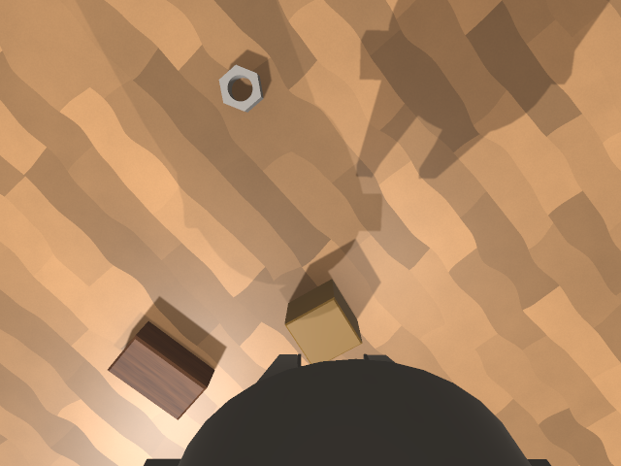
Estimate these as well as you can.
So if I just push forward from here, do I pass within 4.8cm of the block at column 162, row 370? No.
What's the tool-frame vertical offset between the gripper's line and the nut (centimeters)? up 11.1
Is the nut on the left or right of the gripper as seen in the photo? left
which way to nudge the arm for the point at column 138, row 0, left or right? left
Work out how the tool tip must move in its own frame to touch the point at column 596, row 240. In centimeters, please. right 15.1; up 3.0; forward 7.5
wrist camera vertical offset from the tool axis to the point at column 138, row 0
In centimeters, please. up 15.2
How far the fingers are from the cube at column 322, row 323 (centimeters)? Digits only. 5.0
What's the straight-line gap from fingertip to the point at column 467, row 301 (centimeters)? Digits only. 11.3
